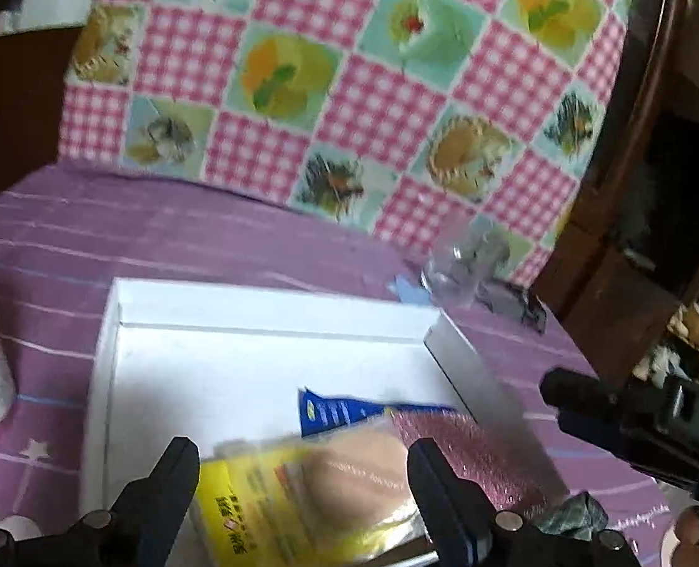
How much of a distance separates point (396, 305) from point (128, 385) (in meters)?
0.21

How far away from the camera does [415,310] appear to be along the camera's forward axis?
1.076 feet

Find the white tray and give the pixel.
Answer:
(103, 400)

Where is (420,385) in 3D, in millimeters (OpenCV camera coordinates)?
(58, 81, 299)

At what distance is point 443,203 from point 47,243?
487 millimetres

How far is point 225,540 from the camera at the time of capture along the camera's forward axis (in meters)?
0.12

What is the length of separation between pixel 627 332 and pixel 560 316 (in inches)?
8.80

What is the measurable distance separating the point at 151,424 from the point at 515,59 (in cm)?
51.6

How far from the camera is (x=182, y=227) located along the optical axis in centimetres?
39.0

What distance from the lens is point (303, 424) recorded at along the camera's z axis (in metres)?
0.22

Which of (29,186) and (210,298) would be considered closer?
(210,298)

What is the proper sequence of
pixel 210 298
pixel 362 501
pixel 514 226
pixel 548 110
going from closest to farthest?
pixel 362 501 < pixel 210 298 < pixel 548 110 < pixel 514 226

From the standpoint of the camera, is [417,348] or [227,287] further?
[417,348]

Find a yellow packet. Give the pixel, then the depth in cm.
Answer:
(256, 524), 13.6 cm

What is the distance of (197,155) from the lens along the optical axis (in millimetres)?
465

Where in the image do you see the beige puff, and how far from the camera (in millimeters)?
(355,478), 163 millimeters

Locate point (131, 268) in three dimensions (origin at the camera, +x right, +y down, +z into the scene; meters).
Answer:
(-0.191, -0.019, 0.300)

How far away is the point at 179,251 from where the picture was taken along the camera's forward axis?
34.9 cm

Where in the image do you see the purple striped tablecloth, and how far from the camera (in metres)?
(200, 237), 0.385 metres

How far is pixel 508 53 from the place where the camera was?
37.5 cm

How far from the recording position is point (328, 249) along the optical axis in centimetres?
45.8
